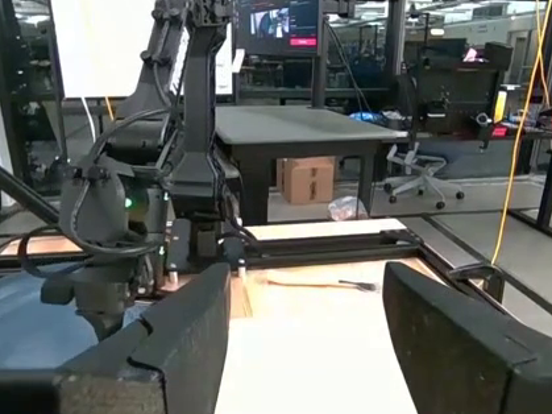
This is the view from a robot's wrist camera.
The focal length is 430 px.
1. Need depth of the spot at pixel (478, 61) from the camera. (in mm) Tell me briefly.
From the lens, the spot at pixel (478, 61) is about 2337 mm away.
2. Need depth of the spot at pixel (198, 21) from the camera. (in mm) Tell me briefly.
From the lens, the spot at pixel (198, 21) is about 543 mm away.
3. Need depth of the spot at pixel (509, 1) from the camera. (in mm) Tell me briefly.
From the lens, the spot at pixel (509, 1) is about 3734 mm away.
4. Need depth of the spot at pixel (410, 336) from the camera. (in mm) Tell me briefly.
From the lens, the spot at pixel (410, 336) is about 89 mm away.
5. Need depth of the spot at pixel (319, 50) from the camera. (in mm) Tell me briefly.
From the lens, the spot at pixel (319, 50) is about 1095 mm away.
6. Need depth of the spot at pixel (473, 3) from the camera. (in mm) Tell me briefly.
From the lens, the spot at pixel (473, 3) is about 3695 mm away.
